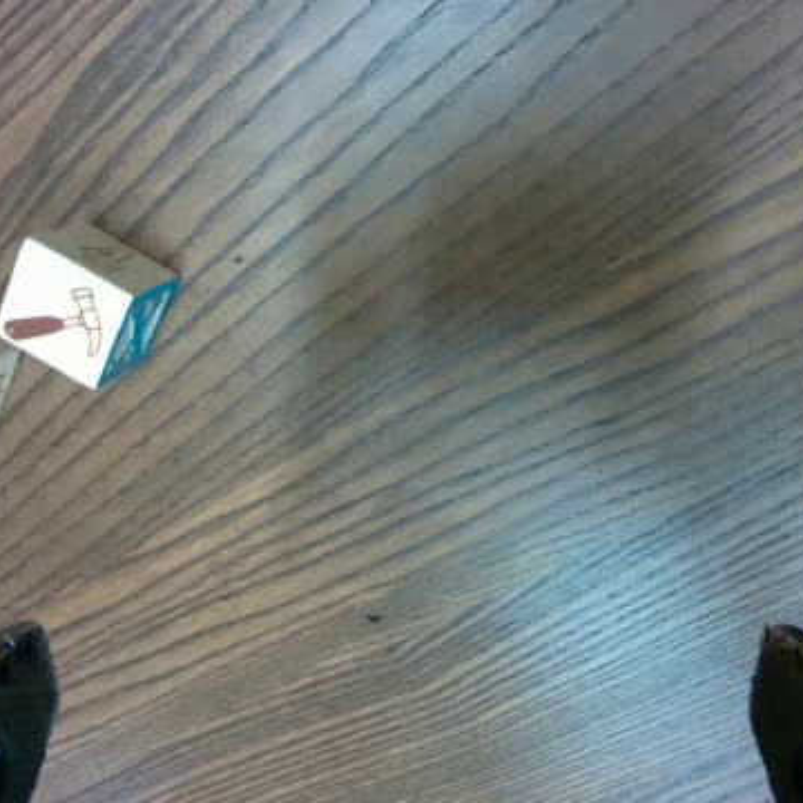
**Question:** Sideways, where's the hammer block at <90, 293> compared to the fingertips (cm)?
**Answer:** Left by 7.7 cm

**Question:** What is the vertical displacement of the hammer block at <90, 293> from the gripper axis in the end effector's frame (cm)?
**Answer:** Up by 2.1 cm

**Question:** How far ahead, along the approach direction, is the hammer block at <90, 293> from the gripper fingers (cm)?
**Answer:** 10.1 cm

